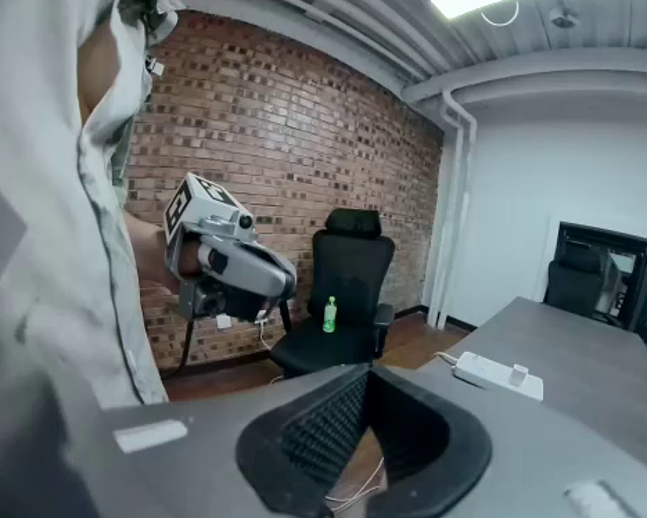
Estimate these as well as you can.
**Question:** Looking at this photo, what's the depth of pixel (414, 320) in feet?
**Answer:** Depth: 6.9 feet.

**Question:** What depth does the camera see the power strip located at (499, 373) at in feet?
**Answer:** 1.1 feet, roughly.

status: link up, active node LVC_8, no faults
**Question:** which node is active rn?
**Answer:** LVC_8

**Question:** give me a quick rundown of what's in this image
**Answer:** A wrist or gripper camera view of an office-like room with a brick wall, grey desks, black chairs, and a person in a pale shirt holding a grey device with a black-and-white marker on it.

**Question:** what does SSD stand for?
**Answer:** Solid-state drive

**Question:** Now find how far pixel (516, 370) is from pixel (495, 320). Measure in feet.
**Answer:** Roughly 1.5 feet in a straight line.

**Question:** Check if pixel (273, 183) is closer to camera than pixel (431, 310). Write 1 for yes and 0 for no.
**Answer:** 1

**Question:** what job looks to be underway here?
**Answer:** Someone seems to be using a hand-held gripper device, but the exact task isn't clear.

